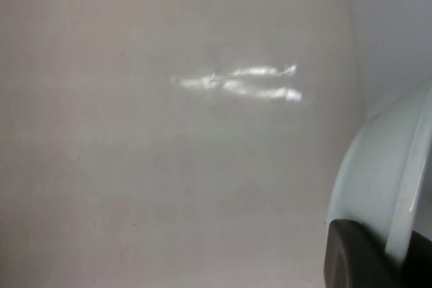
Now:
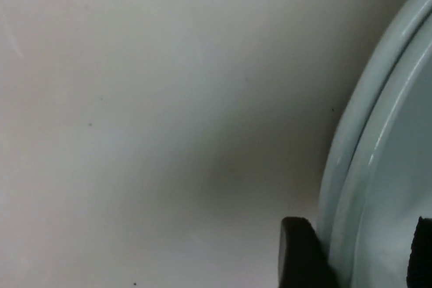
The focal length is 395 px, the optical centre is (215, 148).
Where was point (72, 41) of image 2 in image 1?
[163, 64]
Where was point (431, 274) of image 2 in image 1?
on the gripper
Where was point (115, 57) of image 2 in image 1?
[174, 70]
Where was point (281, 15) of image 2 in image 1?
[229, 65]
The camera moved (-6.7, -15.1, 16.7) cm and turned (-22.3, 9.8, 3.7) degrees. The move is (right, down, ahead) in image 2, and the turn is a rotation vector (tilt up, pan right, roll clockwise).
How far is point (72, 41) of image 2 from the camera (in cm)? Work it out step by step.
Same point in image 1: (163, 64)
Lens distortion: small
Corrected for the turn = (163, 64) rotated by (22.3, -9.8, -3.7) degrees = (62, -123)
Shift in y = -123 − 41 = -164 px
Pixels from centre = -123 − 148 = -271 px
Depth = (focal length × move down − pixels from centre × move ahead) / shift = (395 × (-15.1) − (-271) × 16.7) / (-164) = (-5964.5 − (-4525.7)) / (-164) = -1438.8 / (-164) = 8.8 cm
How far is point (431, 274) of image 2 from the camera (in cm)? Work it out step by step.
Same point in image 1: it moves with the camera, so can't triangulate
Depth ≈ 10.8 cm
